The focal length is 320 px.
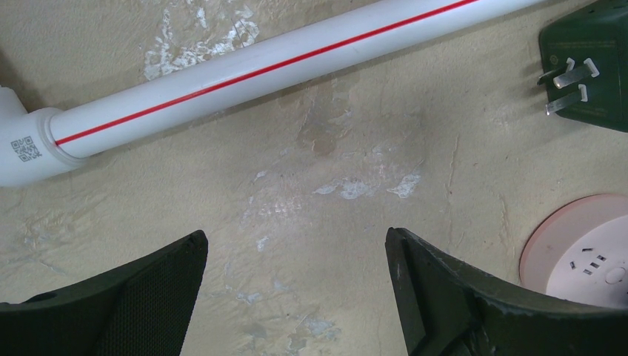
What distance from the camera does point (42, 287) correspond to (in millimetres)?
221

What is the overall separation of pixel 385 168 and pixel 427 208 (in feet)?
0.15

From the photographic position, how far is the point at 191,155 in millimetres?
194

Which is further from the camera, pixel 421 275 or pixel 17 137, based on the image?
pixel 17 137

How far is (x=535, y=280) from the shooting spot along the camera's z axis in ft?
0.75

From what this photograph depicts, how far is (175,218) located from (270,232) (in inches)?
2.47

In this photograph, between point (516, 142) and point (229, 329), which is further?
point (229, 329)

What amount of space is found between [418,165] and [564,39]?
0.10 metres

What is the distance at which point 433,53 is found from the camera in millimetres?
182

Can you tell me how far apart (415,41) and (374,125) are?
5.3cm

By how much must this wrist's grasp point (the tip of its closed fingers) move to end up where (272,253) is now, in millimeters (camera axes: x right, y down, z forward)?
(-25, 27, 76)

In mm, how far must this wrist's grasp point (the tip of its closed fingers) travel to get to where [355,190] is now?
73

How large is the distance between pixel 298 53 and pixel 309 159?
68 millimetres

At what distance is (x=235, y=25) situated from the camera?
0.554 ft

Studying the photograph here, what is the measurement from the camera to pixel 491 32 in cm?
18.0

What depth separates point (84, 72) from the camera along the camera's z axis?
0.17 meters

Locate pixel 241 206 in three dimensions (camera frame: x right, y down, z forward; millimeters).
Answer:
(-51, 17, 209)

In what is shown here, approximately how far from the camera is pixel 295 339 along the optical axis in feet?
0.85

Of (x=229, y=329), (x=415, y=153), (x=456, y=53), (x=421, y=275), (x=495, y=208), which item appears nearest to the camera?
(x=421, y=275)

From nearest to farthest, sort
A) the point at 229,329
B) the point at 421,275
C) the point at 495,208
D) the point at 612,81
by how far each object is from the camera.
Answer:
the point at 421,275 → the point at 612,81 → the point at 495,208 → the point at 229,329

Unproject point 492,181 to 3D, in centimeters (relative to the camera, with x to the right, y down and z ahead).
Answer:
(11.9, 0.0, 21.6)

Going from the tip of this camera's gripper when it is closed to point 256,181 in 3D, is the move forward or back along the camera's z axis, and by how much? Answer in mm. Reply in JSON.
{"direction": "forward", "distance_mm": 55}

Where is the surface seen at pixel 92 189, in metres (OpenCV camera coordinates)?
(-0.141, 0.006, 0.197)

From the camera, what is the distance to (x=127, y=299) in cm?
8.0

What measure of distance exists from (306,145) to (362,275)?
0.11 metres

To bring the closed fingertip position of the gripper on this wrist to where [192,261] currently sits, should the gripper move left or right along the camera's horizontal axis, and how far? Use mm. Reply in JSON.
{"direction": "left", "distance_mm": 41}

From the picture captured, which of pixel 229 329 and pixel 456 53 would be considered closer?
pixel 456 53
